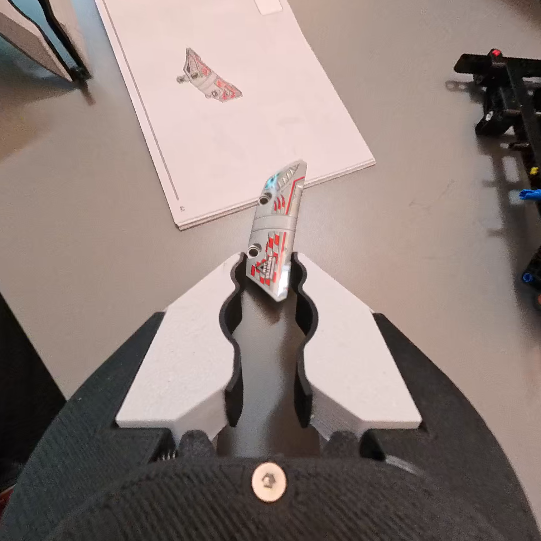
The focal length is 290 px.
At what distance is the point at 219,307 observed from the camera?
0.311 feet

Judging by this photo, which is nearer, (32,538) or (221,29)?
(32,538)

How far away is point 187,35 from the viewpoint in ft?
0.67

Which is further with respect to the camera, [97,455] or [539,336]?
[539,336]

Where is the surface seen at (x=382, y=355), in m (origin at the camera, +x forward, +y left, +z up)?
(0.078, -0.031, -0.024)

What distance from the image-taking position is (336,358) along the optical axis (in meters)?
0.08

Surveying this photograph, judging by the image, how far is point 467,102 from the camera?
0.661 ft

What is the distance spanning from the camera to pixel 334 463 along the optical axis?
0.05 metres

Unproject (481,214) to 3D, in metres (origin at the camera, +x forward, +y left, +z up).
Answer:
(0.176, -0.127, 0.033)

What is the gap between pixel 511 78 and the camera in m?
0.18

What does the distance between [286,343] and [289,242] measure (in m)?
0.05

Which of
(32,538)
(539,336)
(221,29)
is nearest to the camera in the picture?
(32,538)

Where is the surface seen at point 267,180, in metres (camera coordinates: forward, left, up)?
(0.175, 0.002, 0.053)

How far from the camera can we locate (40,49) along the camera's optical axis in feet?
0.55

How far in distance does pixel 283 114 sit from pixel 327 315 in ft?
0.50

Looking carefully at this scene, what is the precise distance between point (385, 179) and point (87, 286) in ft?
0.59

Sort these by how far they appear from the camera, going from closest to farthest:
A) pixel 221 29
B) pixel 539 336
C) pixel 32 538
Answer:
pixel 32 538 → pixel 539 336 → pixel 221 29

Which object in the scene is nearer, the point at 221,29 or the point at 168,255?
the point at 168,255

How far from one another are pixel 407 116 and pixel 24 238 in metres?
0.24

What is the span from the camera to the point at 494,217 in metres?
0.18

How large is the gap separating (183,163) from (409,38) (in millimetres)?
189

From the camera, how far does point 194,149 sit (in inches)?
7.02
